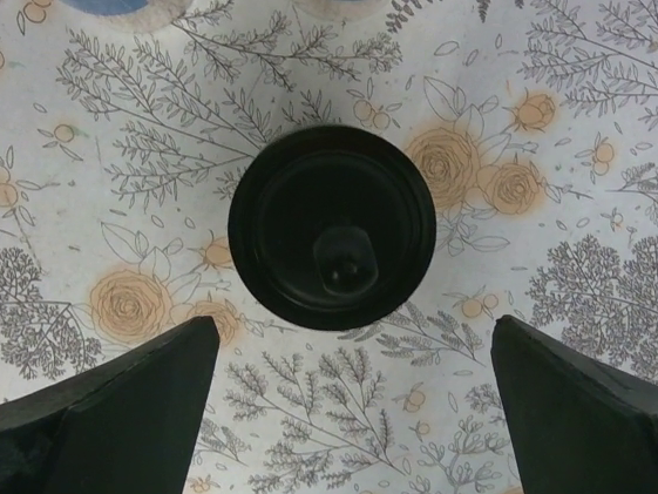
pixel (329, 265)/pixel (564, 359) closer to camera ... pixel (564, 359)
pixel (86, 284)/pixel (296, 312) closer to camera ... pixel (296, 312)
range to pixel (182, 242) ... 25.8 centimeters
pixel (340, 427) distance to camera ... 28.4 centimeters
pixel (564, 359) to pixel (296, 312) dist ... 7.8 centimeters
